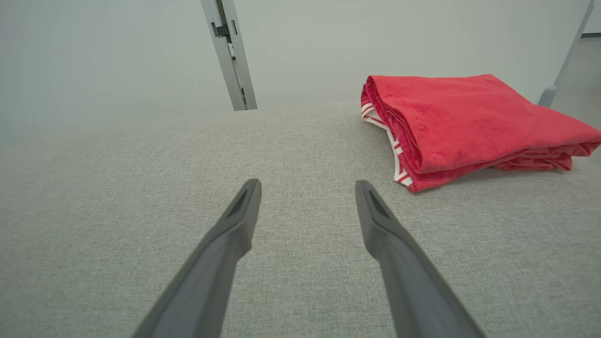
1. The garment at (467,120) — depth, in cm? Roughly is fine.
Close to 23 cm.
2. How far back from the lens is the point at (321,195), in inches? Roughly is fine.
Somewhere near 9 in.
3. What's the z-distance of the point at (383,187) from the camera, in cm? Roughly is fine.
24 cm from the camera.
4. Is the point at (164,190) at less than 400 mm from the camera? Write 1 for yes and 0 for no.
1
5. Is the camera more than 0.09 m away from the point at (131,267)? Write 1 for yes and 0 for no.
1
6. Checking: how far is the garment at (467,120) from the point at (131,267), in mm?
My estimate is 335 mm.
